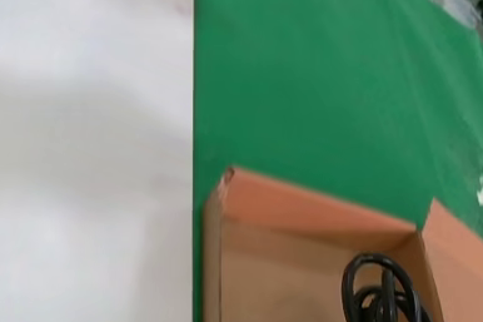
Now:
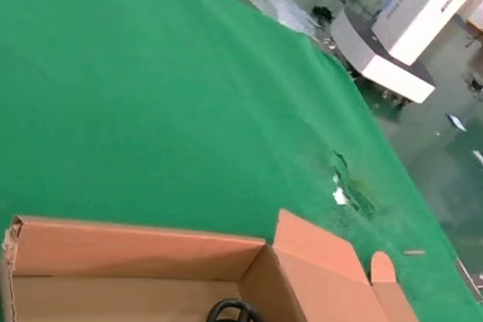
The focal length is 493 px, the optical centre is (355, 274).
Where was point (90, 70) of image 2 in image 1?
[291, 47]
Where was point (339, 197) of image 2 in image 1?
[482, 197]
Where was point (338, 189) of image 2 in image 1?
[482, 190]
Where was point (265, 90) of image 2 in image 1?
[432, 83]
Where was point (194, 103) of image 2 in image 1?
[369, 87]
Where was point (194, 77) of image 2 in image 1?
[372, 62]
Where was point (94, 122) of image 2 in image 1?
[288, 93]
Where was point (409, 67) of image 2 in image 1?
out of view
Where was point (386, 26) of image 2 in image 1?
out of view
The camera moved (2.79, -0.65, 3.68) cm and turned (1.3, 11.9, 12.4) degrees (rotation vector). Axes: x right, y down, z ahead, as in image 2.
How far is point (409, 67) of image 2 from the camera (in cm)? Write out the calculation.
Same point in image 1: out of view, so can't triangulate
Depth ≈ 303.5 cm
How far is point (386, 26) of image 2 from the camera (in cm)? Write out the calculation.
Same point in image 1: out of view, so can't triangulate
Depth ≈ 299.2 cm
